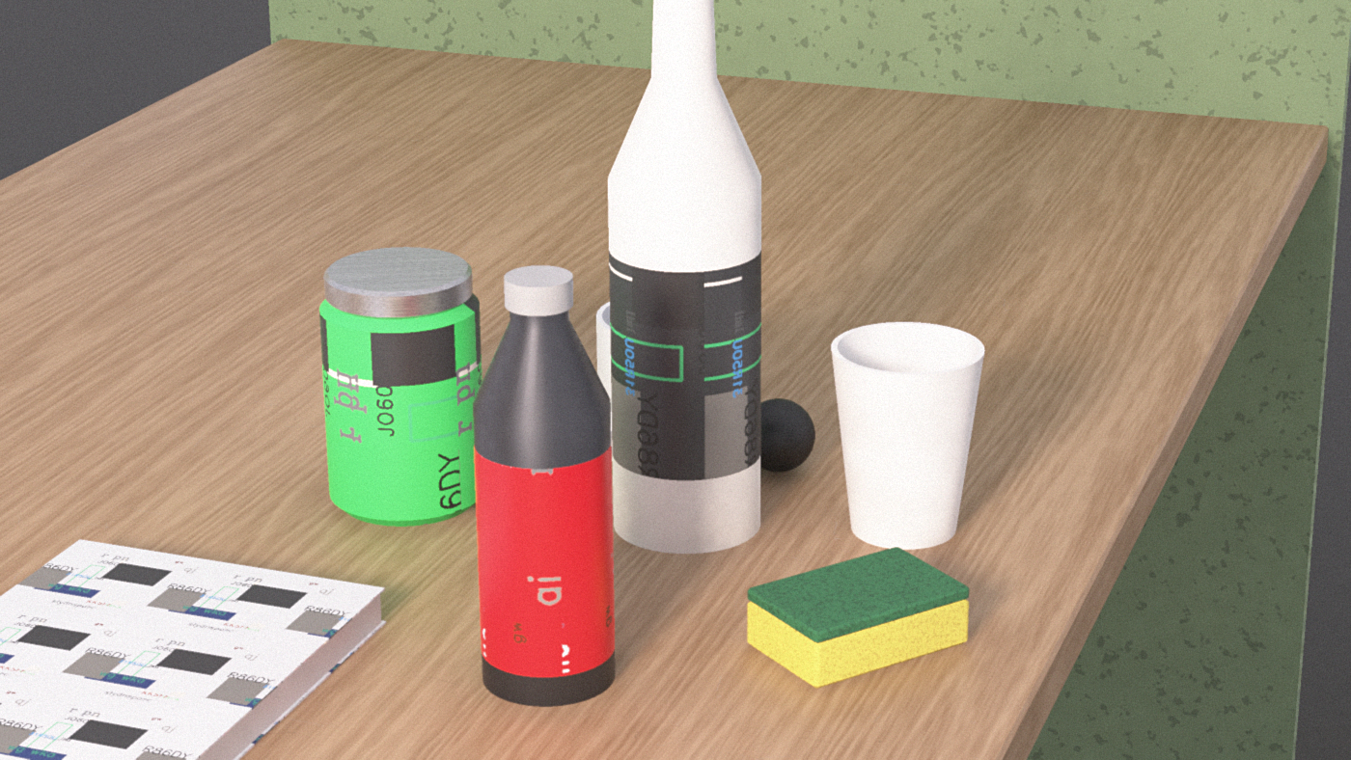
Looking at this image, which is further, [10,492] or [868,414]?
[10,492]

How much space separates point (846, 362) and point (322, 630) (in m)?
0.29

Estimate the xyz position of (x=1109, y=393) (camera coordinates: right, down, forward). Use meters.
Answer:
(0.250, 0.008, 1.627)

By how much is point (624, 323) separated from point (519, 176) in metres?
0.66

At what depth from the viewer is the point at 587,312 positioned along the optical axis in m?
1.76

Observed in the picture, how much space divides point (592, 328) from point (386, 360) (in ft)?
1.09

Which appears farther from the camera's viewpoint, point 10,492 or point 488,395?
point 10,492

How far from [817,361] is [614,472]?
0.901ft

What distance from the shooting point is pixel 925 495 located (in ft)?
4.63

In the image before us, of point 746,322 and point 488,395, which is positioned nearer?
point 488,395

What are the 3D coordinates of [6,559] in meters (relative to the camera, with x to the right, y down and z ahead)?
(-0.338, 0.091, 1.422)

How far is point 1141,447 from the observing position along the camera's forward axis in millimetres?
1551

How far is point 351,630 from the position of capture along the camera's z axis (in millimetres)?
1319

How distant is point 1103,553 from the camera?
1420 millimetres

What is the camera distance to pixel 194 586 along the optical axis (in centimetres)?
134.6

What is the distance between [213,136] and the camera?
7.045 feet

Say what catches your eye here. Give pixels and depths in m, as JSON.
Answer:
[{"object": "cup", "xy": [905, 428], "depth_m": 1.394}, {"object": "ball", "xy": [785, 435], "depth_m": 1.498}]

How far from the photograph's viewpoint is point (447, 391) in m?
1.43
